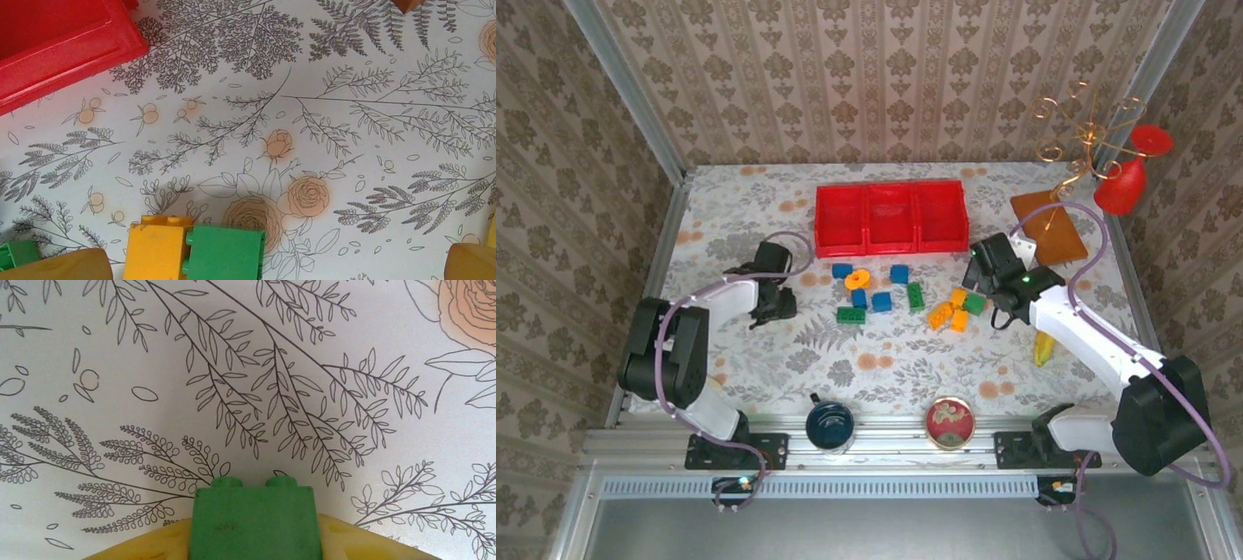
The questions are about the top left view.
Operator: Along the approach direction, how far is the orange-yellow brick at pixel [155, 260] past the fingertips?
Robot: 7.0 cm
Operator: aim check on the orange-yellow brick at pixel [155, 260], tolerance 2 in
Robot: no
